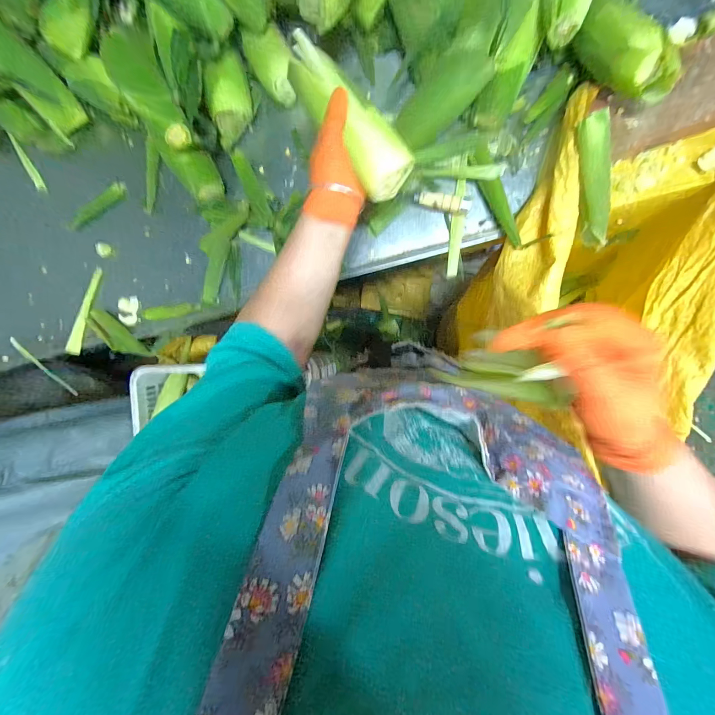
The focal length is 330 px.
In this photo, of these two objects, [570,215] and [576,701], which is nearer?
[576,701]

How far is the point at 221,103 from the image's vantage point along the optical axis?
1.874 feet

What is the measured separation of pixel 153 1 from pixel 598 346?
0.77 m

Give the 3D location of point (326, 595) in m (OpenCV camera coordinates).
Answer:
(-0.014, 0.112, 0.155)

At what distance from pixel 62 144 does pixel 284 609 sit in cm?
95.0

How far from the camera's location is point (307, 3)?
1.495 ft

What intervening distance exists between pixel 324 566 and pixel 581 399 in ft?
0.62

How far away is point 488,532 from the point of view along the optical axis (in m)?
0.20

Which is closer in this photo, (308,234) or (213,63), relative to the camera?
(308,234)

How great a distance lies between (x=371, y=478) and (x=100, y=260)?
2.538 ft

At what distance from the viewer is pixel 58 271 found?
70.9 cm

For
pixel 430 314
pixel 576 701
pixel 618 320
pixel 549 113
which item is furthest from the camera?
pixel 430 314

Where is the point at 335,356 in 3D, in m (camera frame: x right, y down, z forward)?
(-0.094, -0.003, 1.435)

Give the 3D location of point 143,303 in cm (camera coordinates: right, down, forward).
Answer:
(-43.7, -11.0, 67.6)

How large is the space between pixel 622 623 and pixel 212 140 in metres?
0.77

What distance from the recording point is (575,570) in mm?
187

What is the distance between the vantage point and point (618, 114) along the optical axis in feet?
1.56

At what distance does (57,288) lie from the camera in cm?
70.9

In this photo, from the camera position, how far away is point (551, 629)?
0.17 m

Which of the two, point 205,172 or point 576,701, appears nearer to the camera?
point 576,701

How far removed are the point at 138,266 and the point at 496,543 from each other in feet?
2.51

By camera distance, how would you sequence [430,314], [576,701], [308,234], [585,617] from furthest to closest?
[430,314], [308,234], [585,617], [576,701]

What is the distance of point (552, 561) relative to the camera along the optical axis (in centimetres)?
19.5
